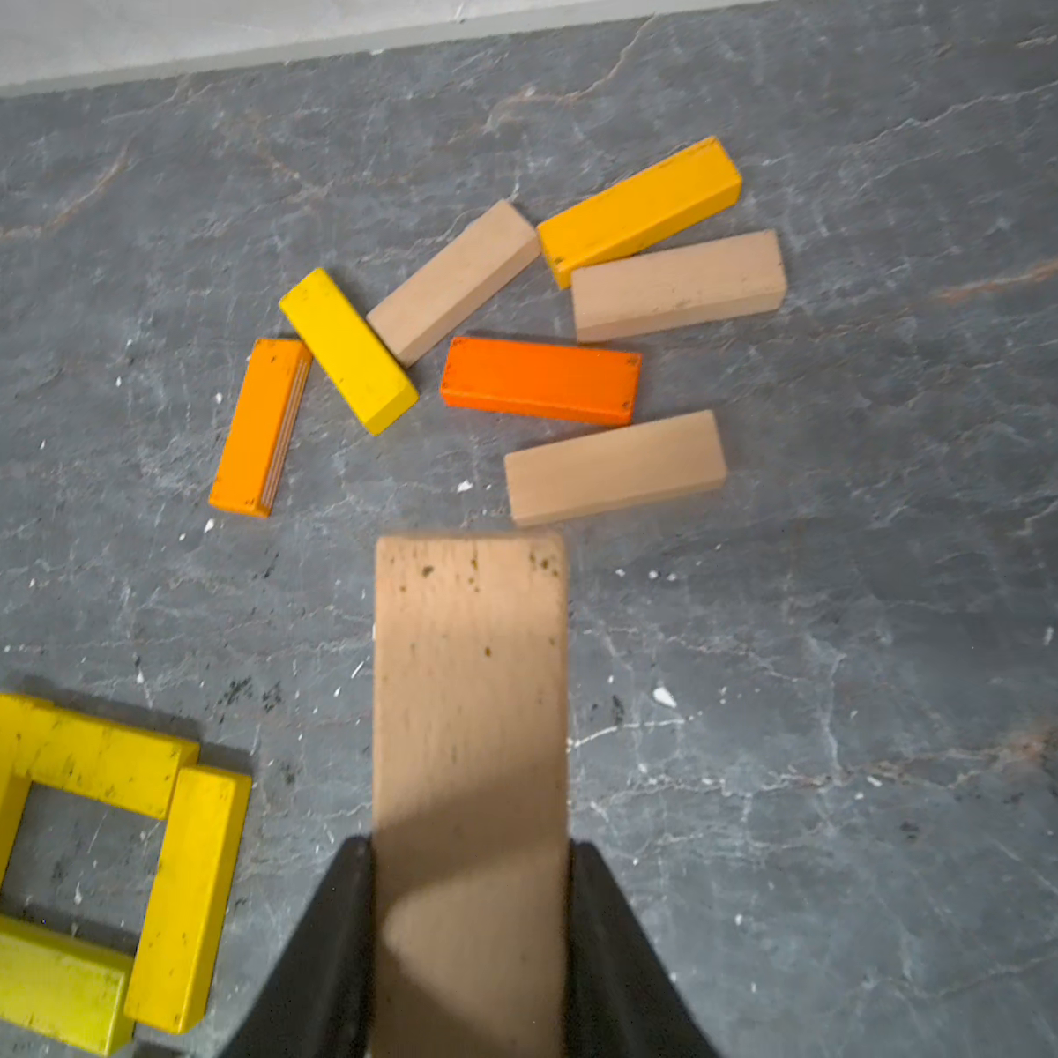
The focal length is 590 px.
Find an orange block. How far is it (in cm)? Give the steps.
Pixel: (568, 383)
Edges: (446, 367), (636, 391)
Size in the image = √((636 − 446)² + (391 − 367)²) = 192 px
Real size ≈ 8.8 cm
Depth = focal length × real size / size in the image = 590 × 8.8 / 192 = 27.0 cm
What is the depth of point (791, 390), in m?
0.26
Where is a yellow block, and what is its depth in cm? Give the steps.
Pixel: (685, 189)
Edges: (547, 257), (734, 164)
Size in the image = √((734 − 547)² + (257 − 164)²) = 209 px
Real size ≈ 9.3 cm
Depth = focal length × real size / size in the image = 590 × 9.3 / 209 = 26.3 cm
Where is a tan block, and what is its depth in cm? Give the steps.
Pixel: (726, 277)
Edges: (573, 306), (784, 268)
Size in the image = √((784 − 573)² + (306 − 268)²) = 214 px
Real size ≈ 9.1 cm
Depth = focal length × real size / size in the image = 590 × 9.1 / 214 = 25.1 cm
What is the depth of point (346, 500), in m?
0.29
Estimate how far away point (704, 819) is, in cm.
22.2
